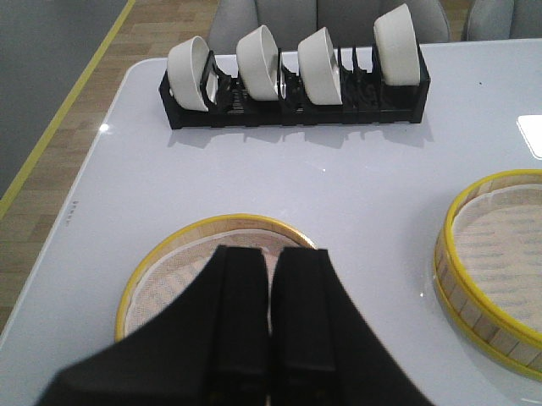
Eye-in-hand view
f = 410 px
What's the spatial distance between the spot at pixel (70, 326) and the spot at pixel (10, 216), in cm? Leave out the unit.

150.2

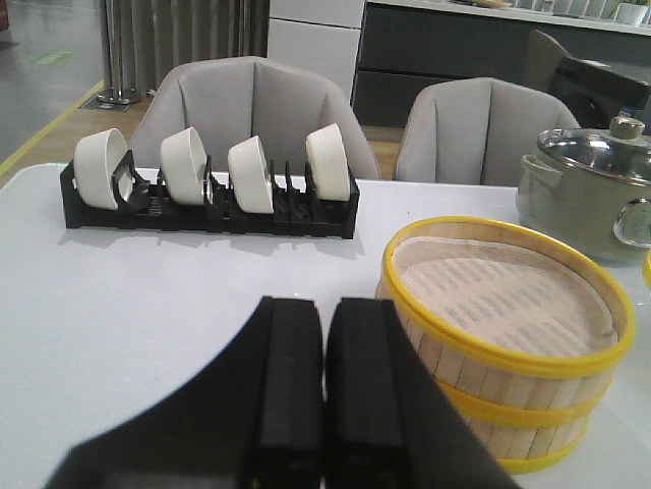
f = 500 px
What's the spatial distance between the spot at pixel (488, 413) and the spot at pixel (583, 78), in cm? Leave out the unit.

217.8

